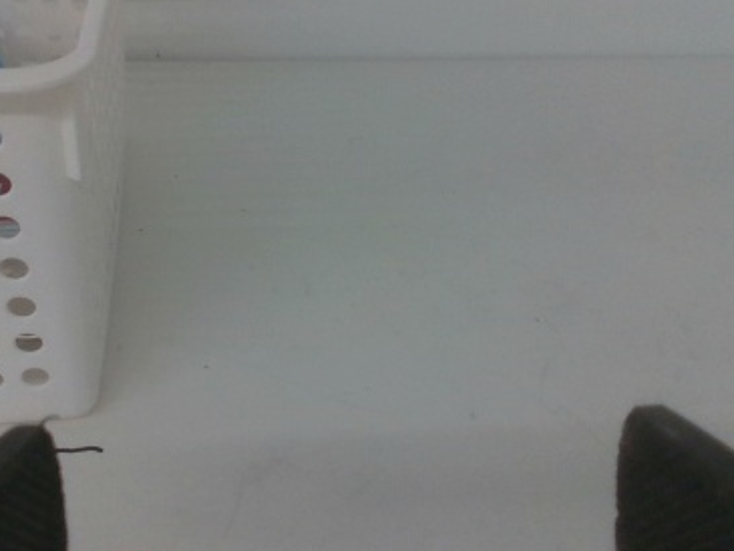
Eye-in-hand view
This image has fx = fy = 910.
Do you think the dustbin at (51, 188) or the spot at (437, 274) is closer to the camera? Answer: dustbin at (51, 188)
